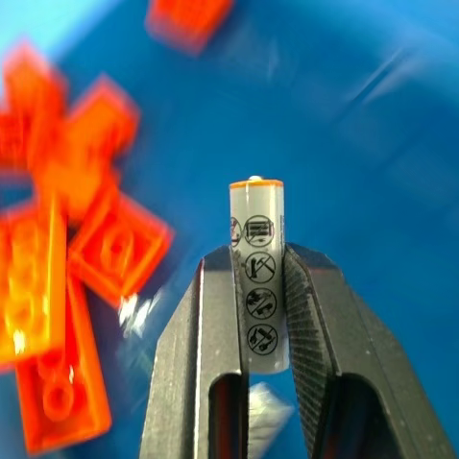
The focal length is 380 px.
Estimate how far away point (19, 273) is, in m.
0.152
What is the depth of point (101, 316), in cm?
16.1
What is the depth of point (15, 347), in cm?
13.8
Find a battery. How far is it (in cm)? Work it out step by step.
Position in the image: (257, 197)
Endpoints: (256, 177), (262, 372)
Span in the image = sqrt((262 - 256)**2 + (372 - 177)**2) = 195 px
Physical span ~ 5.0 cm
Distance from the camera = focal length * physical span / span in the image = 380 * 5.0 / 195 = 9.7 cm
